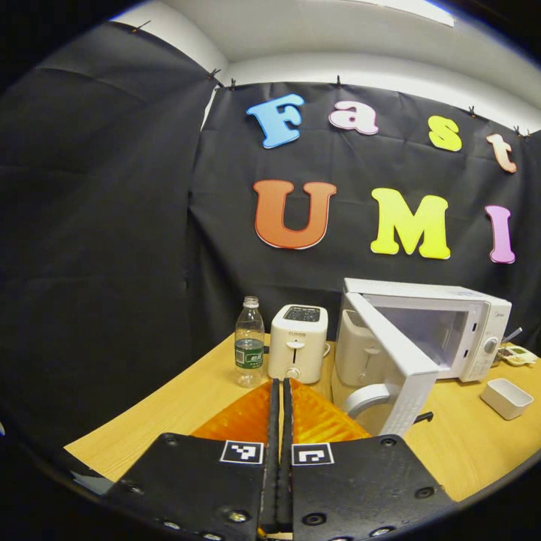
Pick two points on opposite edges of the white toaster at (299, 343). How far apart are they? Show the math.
Real size ≈ 10.8 cm
Endpoints: (271, 340), (324, 346)
Size in pixels = √((324 − 271)² + (346 − 340)²) = 53 px
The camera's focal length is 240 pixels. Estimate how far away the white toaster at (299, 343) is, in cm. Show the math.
Depth = focal length × real size / size in pixels = 240 × 10.8 / 53 = 48.9 cm
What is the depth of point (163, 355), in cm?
71.8
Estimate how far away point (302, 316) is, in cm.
53.0
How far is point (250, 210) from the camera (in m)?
0.834
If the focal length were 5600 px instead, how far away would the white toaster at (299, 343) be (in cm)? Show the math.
Depth = focal length × real size / size in pixels = 5600 × 10.8 / 53 = 1141.1 cm
